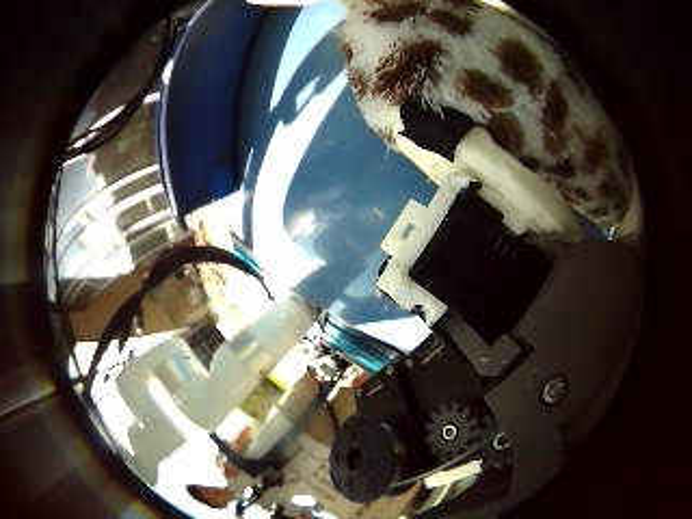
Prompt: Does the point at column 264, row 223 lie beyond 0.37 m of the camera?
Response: No

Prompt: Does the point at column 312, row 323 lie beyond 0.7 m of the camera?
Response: No

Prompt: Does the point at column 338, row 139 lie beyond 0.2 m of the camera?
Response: No

